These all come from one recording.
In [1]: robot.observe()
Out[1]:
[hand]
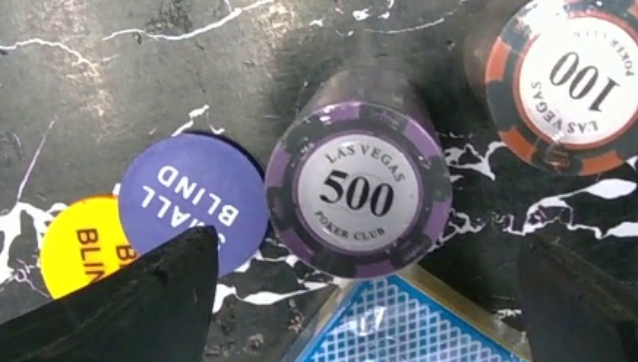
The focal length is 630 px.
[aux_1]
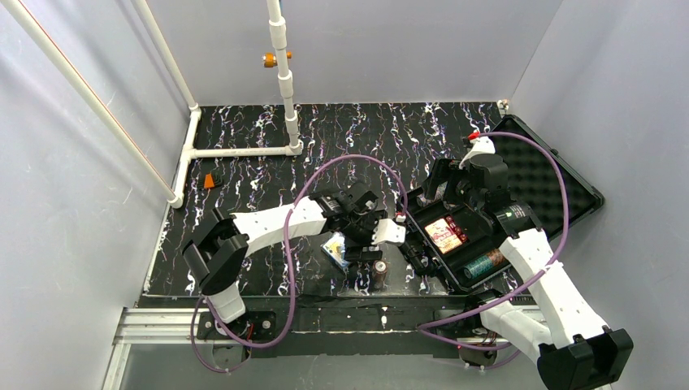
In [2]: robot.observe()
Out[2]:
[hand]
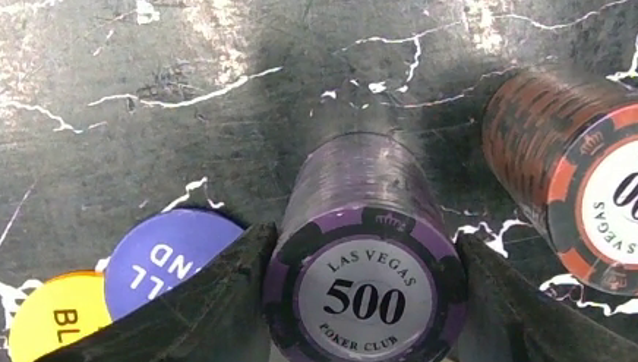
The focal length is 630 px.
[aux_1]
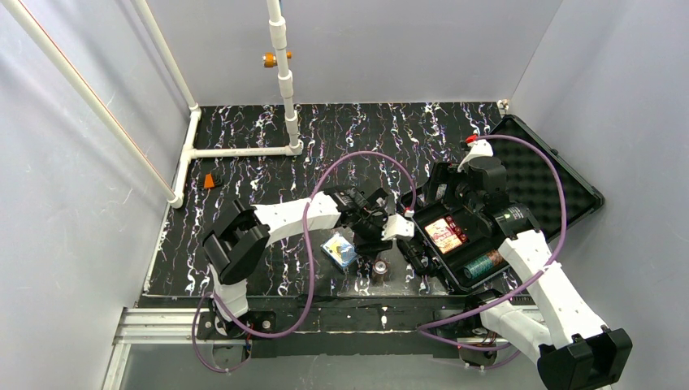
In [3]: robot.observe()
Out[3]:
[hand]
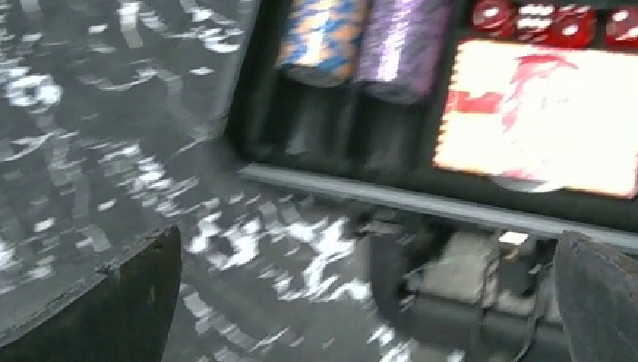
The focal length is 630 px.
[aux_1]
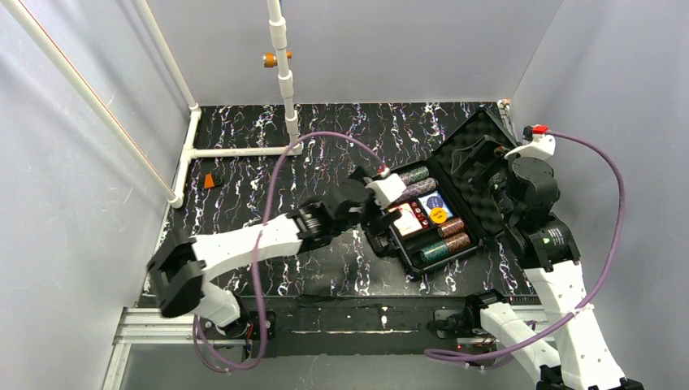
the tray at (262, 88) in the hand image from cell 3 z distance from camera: 34.0 centimeters.
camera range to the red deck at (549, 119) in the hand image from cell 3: 27.9 centimeters.
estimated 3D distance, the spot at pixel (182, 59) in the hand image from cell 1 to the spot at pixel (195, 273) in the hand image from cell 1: 8.7 centimeters.
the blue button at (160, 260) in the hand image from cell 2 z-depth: 18.7 centimeters.
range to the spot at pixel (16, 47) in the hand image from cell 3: 47.2 centimeters.
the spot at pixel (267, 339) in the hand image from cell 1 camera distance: 22.4 centimeters.
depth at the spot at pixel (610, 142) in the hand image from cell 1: 12.7 centimeters.
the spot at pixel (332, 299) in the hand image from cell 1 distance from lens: 20.8 centimeters.
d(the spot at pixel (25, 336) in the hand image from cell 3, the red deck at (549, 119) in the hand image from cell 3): 24.4 centimeters.
